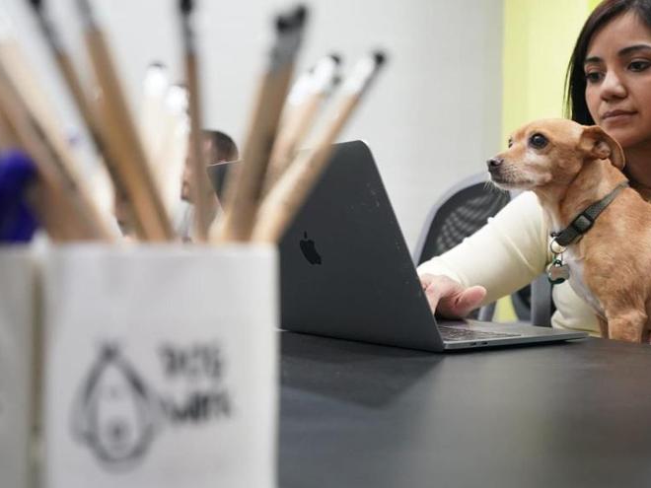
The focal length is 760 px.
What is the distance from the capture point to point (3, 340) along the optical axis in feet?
0.69

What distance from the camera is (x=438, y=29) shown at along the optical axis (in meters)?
3.07

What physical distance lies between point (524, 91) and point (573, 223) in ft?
5.91

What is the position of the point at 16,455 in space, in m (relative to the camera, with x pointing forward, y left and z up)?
(0.22, 0.09, -0.06)

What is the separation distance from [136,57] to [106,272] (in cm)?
235

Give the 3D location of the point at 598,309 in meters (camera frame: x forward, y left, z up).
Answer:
(1.39, -0.51, -0.12)

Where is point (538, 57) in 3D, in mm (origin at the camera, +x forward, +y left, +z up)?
(3008, -850, 746)

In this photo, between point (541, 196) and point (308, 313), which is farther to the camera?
point (541, 196)

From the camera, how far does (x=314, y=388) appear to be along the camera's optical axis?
0.51 m

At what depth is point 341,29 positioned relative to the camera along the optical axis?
113 inches

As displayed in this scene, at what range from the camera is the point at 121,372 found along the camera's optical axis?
8.2 inches

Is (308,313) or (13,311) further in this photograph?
(308,313)

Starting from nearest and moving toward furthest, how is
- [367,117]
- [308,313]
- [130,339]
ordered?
1. [130,339]
2. [308,313]
3. [367,117]

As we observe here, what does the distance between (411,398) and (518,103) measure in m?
2.78

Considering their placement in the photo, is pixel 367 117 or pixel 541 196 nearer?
pixel 541 196

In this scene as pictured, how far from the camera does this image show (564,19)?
289 cm

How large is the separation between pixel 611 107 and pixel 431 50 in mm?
1756

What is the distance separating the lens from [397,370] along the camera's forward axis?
0.59 meters

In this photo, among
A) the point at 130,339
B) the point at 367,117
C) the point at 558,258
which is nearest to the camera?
the point at 130,339

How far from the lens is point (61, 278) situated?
8.2 inches

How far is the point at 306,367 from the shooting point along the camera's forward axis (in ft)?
1.99

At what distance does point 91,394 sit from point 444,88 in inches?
119

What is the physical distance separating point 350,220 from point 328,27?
2.34 m
